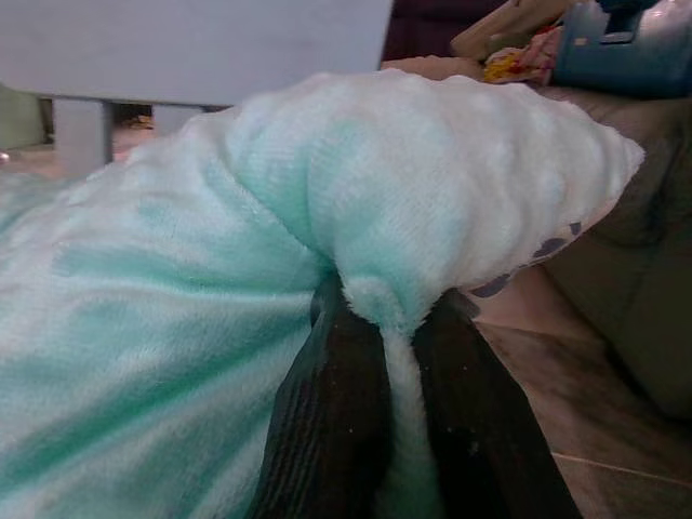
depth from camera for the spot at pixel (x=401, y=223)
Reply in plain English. Looks like 73 millimeters.
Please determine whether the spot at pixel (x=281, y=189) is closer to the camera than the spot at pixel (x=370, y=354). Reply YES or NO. NO
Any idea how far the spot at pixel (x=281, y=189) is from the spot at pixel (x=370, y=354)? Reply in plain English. Close to 41 millimeters.
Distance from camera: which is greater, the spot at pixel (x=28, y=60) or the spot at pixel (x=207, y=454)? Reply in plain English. The spot at pixel (x=28, y=60) is farther.
